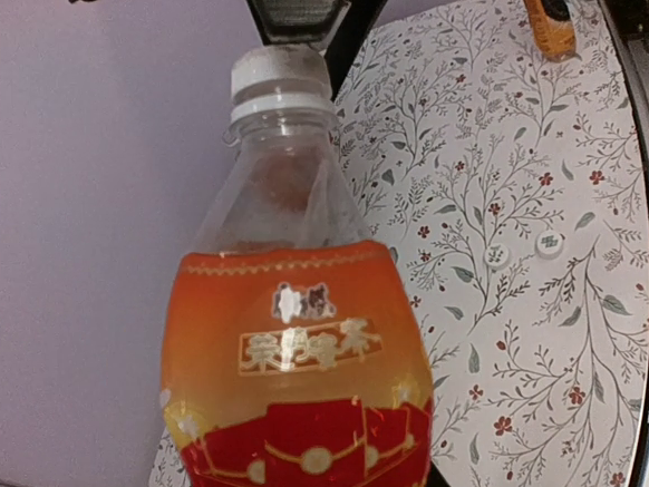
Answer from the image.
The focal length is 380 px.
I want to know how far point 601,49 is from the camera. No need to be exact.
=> Point 601,49 sits about 40 cm away.
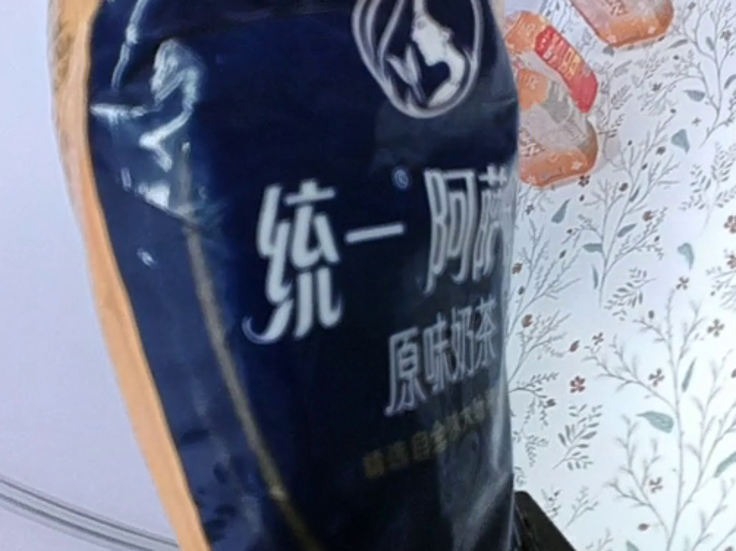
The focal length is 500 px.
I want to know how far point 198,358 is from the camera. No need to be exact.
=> Point 198,358 sits about 5 cm away.
